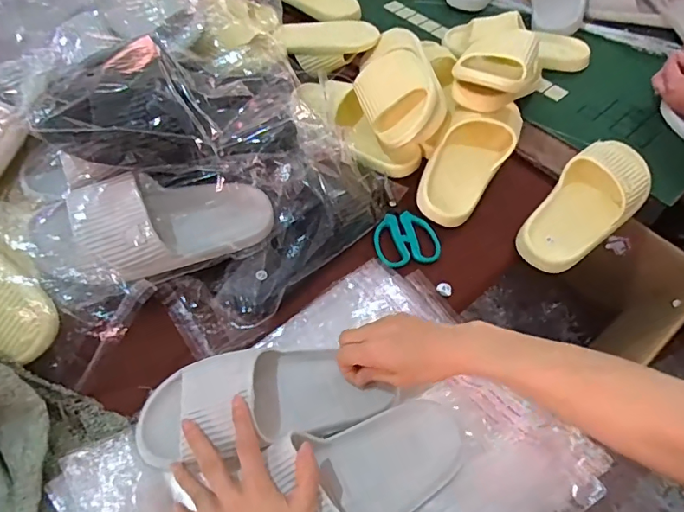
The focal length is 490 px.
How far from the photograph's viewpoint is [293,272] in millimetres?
590

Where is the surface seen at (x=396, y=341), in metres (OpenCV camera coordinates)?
(0.053, 0.084, 0.484)

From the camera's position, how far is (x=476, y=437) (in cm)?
48.8

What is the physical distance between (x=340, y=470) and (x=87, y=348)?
285 millimetres

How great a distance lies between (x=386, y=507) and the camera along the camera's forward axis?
450 millimetres

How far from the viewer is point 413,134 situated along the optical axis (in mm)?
701

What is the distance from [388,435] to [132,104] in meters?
0.424

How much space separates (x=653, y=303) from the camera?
2.616 ft

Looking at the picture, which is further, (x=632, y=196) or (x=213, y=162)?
(x=632, y=196)

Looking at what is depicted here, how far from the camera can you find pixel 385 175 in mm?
734

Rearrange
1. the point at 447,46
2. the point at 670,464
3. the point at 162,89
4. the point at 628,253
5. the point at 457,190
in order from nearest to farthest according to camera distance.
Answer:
1. the point at 670,464
2. the point at 162,89
3. the point at 457,190
4. the point at 628,253
5. the point at 447,46

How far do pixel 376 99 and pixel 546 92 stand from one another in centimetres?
35.0

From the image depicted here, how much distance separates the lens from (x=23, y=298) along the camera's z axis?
49.4 centimetres

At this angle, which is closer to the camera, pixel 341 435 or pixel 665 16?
pixel 341 435

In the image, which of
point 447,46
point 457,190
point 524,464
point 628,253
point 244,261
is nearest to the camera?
point 524,464

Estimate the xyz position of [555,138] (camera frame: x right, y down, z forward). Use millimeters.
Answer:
(344, -189, 797)

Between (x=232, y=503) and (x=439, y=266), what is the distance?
0.376 meters

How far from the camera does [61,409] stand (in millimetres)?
507

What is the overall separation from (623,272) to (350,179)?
20.00 inches

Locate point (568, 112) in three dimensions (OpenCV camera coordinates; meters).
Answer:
(0.389, -0.246, 0.849)

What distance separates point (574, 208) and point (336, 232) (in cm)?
33.5

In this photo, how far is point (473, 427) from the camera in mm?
495
